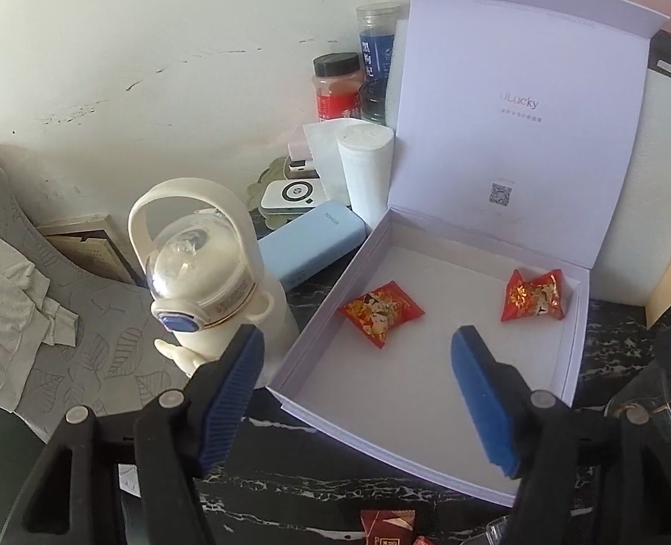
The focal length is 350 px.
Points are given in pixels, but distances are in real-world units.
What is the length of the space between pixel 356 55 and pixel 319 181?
176 mm

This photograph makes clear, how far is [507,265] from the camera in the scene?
1.062 feet

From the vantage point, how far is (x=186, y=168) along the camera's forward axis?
0.57 metres

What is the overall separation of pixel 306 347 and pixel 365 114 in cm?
24.5

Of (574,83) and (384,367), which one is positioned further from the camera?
(384,367)

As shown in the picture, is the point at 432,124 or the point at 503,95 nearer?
the point at 503,95

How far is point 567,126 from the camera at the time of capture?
0.736ft

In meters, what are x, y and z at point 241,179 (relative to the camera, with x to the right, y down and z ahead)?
(-0.169, -0.161, 0.587)

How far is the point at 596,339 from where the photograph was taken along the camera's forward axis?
281 millimetres

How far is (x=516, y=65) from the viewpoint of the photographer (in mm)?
223

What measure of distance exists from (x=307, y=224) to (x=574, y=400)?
34.2cm

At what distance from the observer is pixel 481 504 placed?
0.721 ft

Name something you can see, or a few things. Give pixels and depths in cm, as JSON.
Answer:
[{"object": "box lid", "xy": [507, 108], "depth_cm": 24.7}]

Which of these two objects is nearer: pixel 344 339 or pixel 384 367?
pixel 384 367

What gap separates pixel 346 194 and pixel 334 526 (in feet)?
1.14

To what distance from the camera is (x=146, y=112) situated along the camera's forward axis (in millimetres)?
485

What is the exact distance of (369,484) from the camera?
0.817 ft

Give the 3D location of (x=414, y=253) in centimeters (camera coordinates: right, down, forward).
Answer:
(8.8, -2.1, 38.3)
